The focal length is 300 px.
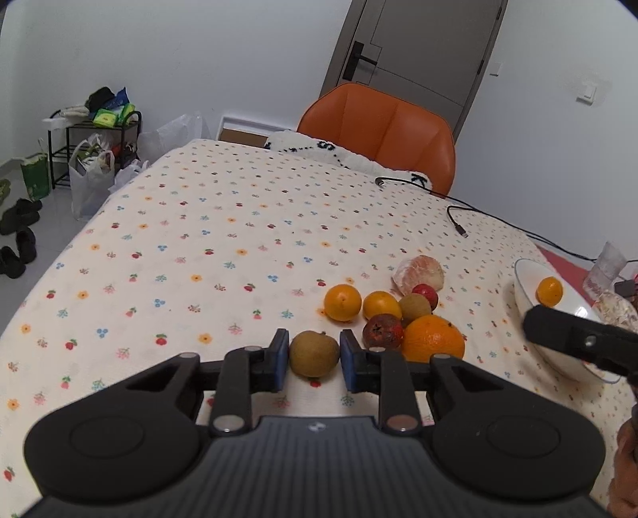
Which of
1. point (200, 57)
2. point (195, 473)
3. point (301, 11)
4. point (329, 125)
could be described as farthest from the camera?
point (200, 57)

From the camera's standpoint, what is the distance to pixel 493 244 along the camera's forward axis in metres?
0.43

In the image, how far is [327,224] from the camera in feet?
1.01

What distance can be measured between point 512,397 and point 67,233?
1.76m

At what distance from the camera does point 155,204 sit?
24.9 centimetres

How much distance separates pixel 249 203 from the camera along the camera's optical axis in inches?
11.79

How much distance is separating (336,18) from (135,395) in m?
1.75

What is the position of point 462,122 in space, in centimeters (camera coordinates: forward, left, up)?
(152.9, -90.4, 90.1)

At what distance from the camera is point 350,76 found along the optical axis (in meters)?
1.37

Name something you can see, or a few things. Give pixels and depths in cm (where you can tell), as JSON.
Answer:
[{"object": "counter", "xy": [199, 239], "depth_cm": 22.9}, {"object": "white plate", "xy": [522, 287]}]

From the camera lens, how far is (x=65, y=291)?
0.470 feet

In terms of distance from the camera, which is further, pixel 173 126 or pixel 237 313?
pixel 173 126

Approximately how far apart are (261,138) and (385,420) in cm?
162.7

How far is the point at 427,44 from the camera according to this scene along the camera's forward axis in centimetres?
124.4

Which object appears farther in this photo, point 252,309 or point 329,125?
point 329,125

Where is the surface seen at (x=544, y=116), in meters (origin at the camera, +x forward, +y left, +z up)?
(0.920, -1.031, 0.684)

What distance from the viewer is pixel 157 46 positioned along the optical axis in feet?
3.71

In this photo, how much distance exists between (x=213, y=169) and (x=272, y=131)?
1351 mm
